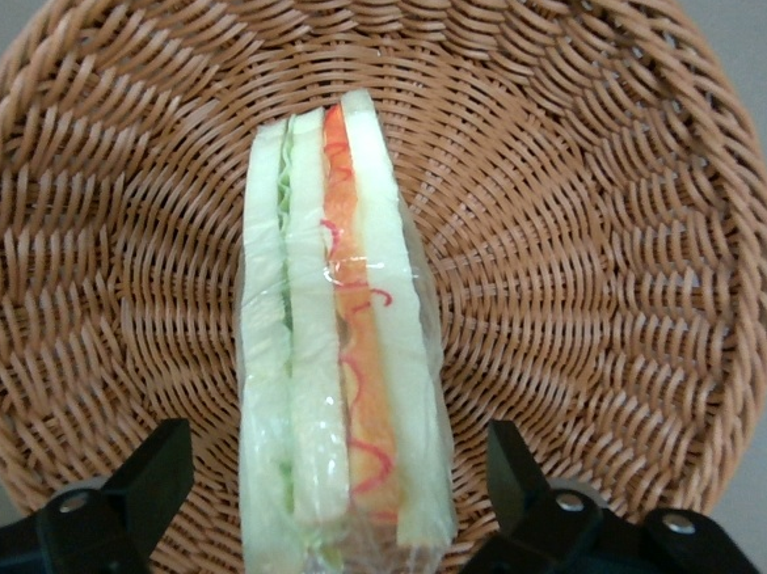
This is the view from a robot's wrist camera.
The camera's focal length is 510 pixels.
Operator: Would the part of the basket @ (586, 235) be in the half of this photo touching the neighbouring image if the neighbour went on the right? Answer in JSON.
Robot: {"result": "yes"}
Operator: Gust hitting the basket @ (586, 235) on its centre-facing side: would it move left or right in the photo? Answer in JSON.
Robot: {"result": "right"}
